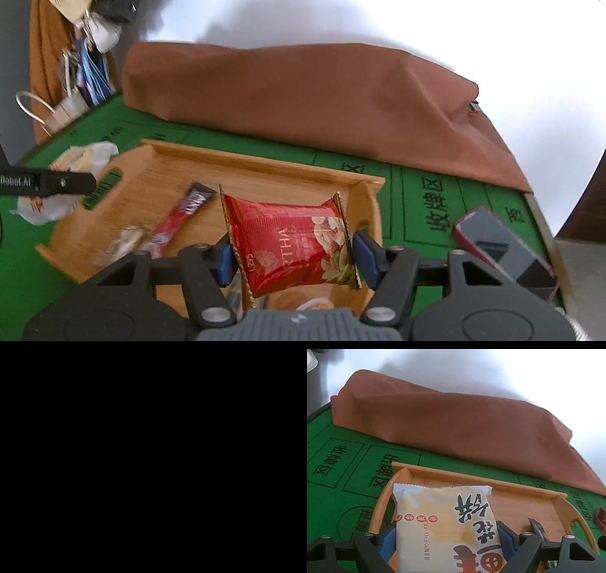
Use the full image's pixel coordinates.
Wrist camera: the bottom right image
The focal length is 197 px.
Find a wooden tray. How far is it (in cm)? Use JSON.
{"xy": [476, 480], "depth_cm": 35.7}
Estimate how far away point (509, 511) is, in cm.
33.0
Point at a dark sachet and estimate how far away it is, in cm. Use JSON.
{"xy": [537, 528], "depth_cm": 29.0}
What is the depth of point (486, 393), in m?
0.837
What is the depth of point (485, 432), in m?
0.458
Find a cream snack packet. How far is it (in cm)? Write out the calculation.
Pixel: (444, 529)
Opposite edges: (396, 530), (497, 530)
Size in pixels = 497 - 396 = 101 px
Physical size ≈ 7.0 cm
Depth = focal length · physical size / size in pixels = 197 · 7.0 / 101 = 13.7 cm
